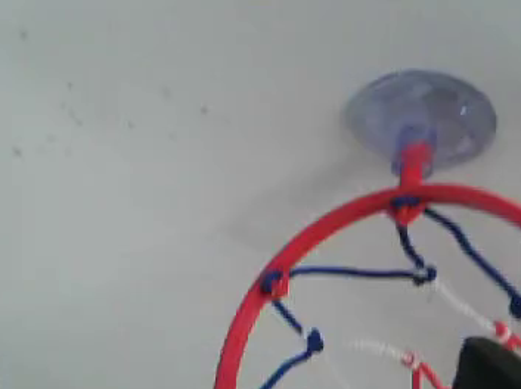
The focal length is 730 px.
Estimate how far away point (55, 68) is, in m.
0.24
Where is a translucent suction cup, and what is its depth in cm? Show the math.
Location: (419, 114)
Edges: (358, 142), (488, 96)
Size in pixels = sqrt((488 - 358)^2 + (142 - 96)^2) = 138 px
Physical size: about 4.0 cm
Distance from the camera = focal length * physical size / size in pixels = 730 * 4.0 / 138 = 21.2 cm
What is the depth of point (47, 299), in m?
0.38
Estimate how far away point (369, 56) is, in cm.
20.0
